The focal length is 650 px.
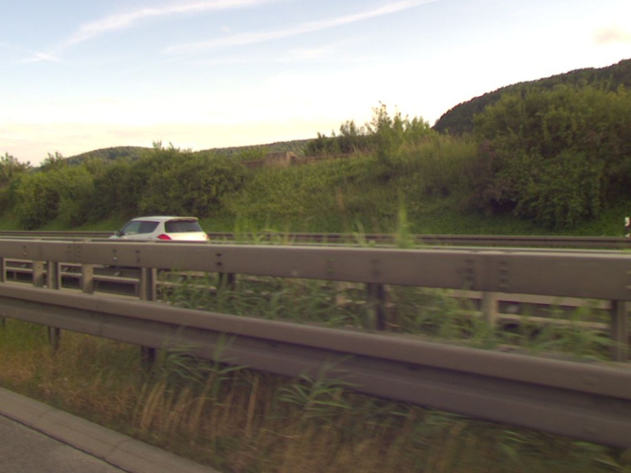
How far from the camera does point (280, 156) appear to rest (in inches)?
1632

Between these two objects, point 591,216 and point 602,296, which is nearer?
point 602,296

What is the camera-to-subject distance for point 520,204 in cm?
2614

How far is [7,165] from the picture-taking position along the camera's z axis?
241 ft

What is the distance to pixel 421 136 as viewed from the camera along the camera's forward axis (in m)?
37.7

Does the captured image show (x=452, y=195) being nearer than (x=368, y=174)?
Yes

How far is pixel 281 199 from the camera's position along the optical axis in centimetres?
3687

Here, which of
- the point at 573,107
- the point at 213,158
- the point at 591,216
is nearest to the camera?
the point at 591,216

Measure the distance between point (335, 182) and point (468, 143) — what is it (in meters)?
7.42

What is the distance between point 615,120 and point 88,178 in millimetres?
44758

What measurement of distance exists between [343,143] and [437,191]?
619 inches

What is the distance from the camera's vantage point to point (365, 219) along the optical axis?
30.9 m

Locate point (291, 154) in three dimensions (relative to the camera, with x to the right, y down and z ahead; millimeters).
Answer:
(-1563, -5174, 41533)

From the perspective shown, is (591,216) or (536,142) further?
(536,142)

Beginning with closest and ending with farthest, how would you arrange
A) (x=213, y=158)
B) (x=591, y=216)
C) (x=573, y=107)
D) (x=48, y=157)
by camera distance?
(x=591, y=216), (x=573, y=107), (x=213, y=158), (x=48, y=157)

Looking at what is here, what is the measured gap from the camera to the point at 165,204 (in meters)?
40.4

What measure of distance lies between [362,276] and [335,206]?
96.8 ft

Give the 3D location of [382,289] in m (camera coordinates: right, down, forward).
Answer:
(0.41, 0.31, 3.94)

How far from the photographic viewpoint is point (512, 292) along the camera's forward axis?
3.06 meters

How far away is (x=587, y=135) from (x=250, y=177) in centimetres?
2234

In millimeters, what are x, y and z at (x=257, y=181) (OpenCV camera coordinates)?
(-3706, -3415, 40757)

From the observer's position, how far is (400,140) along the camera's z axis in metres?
32.7

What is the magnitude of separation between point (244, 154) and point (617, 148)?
30.4m
